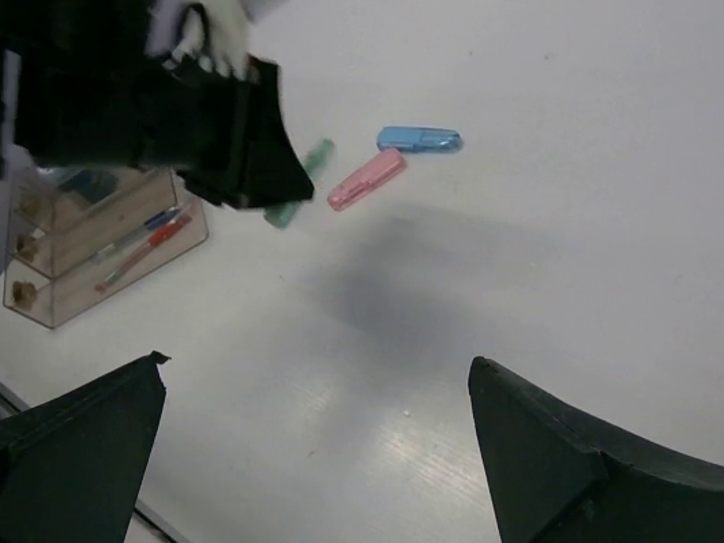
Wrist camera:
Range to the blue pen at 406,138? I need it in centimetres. 52.7 cm
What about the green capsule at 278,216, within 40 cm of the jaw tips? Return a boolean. true
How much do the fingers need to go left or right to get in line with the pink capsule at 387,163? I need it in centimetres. right by 5.5 cm
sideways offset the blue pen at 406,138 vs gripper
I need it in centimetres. right by 7.4 cm
